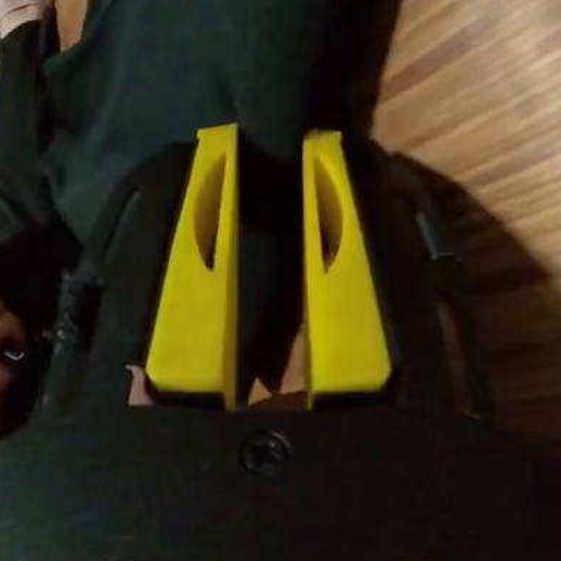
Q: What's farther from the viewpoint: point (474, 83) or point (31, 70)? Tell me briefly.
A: Point (31, 70).
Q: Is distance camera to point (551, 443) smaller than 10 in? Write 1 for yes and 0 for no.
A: 1
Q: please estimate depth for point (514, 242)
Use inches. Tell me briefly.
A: Around 6.4 in.
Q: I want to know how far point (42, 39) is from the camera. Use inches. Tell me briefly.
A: Close to 20.9 in.
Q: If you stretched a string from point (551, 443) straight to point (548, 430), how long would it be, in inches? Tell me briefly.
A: Estimated: 0.3 in.
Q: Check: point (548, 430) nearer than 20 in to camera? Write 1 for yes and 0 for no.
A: 1
